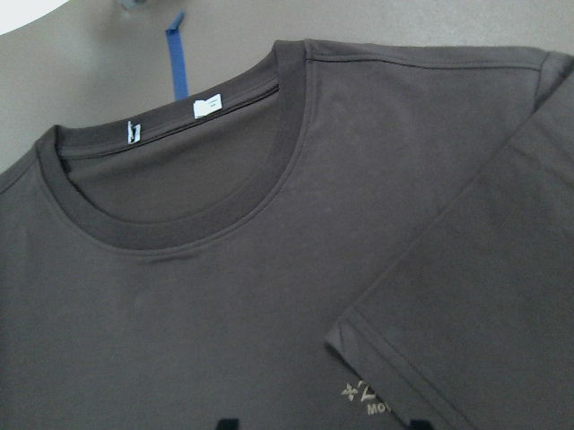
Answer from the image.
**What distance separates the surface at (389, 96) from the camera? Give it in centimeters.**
Roughly 26.2 centimeters from the viewpoint.

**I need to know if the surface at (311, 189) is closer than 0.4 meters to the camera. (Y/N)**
Y

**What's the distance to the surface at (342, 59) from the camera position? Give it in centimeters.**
The depth is 27.8 centimeters.

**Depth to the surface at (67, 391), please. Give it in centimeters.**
Roughly 29.3 centimeters from the viewpoint.

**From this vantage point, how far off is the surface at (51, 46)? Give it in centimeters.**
Roughly 37.3 centimeters.

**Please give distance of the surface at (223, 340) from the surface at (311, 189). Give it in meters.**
approx 0.112 meters

